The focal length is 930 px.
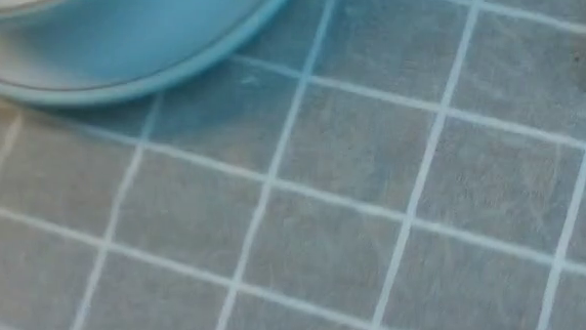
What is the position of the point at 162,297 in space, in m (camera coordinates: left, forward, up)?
(0.045, 0.316, -0.046)

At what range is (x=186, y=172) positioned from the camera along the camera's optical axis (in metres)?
0.328

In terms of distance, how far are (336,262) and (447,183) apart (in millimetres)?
46

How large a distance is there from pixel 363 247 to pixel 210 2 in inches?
4.00

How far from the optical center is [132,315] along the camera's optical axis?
0.315 meters

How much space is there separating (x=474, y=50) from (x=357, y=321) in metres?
0.103

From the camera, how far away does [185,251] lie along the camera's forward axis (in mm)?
320

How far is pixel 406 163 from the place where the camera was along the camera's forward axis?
323 mm

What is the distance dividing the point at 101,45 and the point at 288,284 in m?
0.106

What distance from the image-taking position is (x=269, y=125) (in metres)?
0.330

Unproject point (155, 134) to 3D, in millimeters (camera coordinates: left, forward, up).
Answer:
(49, 332, 11)

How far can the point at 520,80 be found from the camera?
0.328 m

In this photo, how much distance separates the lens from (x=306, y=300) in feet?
1.025

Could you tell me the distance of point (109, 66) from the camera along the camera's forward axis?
321 millimetres

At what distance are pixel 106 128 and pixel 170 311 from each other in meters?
0.071

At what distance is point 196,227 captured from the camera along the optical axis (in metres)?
0.322

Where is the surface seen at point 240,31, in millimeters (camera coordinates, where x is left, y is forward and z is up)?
(18, 320, 45)

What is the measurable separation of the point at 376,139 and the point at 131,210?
3.51 inches
